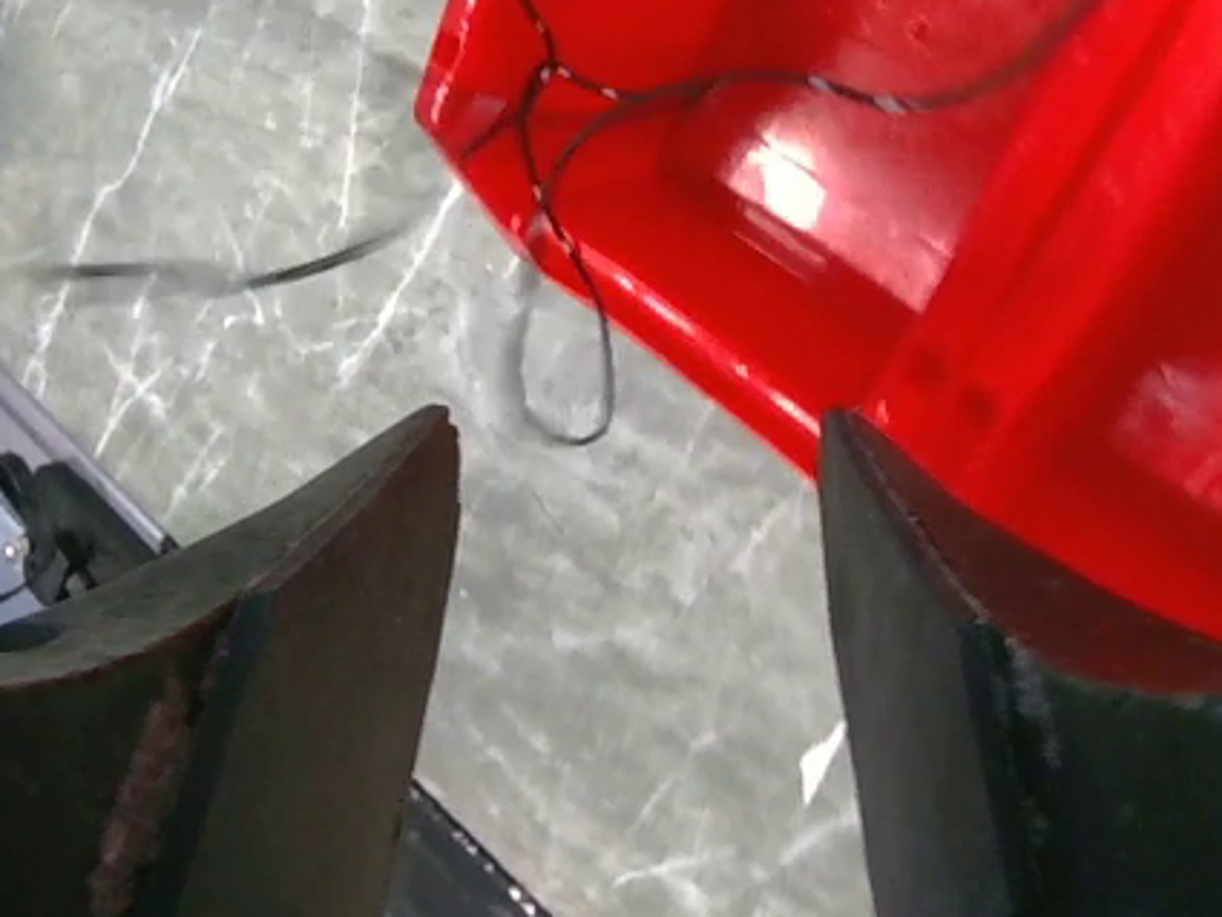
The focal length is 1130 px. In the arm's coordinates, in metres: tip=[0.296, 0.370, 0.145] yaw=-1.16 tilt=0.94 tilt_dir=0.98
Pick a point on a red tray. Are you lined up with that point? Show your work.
Red tray: pixel (1203, 303)
Going straight down, the gripper lands at: (992, 314)
Error right in the image ≈ 0.043 m
Error up in the image ≈ 0.005 m
Image right, in the arm's axes = (cos(yaw), sin(yaw)) = (cos(-1.16), sin(-1.16)) = (0.399, -0.917)
Image up, in the arm's axes = (-sin(yaw), cos(yaw)) = (0.917, 0.399)
Move = error right × image right + error up × image up = 0.043 × (0.399, -0.917) + 0.005 × (0.917, 0.399) = (0.022, -0.037) m
Goal = tip + move = (0.296, 0.370) + (0.022, -0.037) = (0.318, 0.333) m
Distance to move = √(0.022² + (-0.037)²) = 0.043 m
Lined up (within 0.02 m)? 0.043 ≥ 0.02, so no
